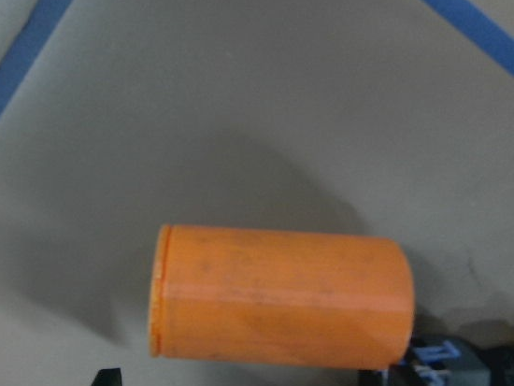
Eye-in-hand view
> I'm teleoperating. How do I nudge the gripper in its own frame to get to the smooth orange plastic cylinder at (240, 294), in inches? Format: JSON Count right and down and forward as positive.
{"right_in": -0.2, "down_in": -1.5, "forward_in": -1.0}
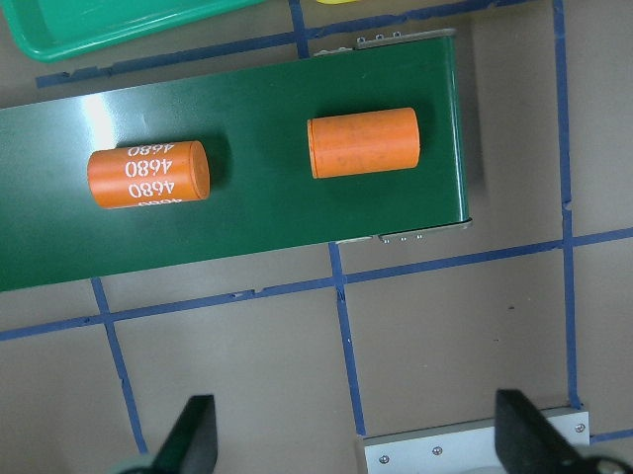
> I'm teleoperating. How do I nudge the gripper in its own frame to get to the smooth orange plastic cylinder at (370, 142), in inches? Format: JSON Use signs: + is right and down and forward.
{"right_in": 1.0, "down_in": -4.2, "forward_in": 7.8}
